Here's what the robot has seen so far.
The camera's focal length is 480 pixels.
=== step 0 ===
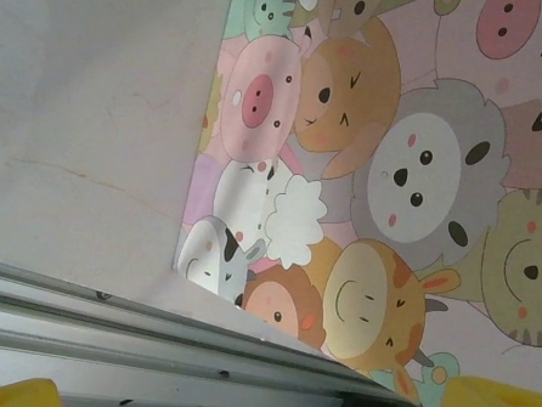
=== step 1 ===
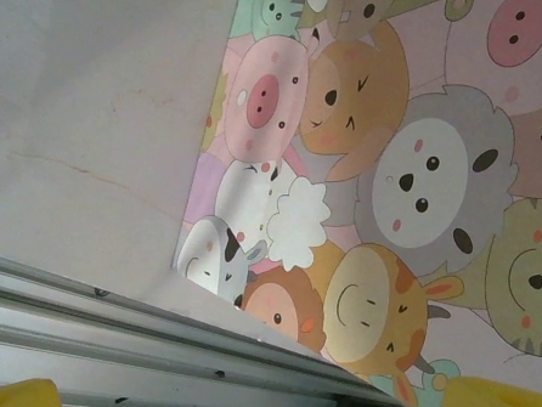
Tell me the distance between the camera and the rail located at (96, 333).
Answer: 0.268 meters
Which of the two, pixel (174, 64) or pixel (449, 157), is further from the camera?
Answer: Pixel (174, 64)
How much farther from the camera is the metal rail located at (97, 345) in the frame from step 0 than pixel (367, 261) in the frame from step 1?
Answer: 0.070 meters
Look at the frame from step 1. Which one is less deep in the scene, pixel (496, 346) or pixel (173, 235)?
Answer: Pixel (496, 346)
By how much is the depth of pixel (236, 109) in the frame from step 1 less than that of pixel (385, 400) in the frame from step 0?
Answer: 0.291 meters
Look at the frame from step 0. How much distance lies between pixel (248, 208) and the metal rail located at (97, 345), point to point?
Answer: 0.122 meters
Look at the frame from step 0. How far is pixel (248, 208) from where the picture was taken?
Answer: 0.253 meters
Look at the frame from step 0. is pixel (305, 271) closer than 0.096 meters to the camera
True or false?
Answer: False
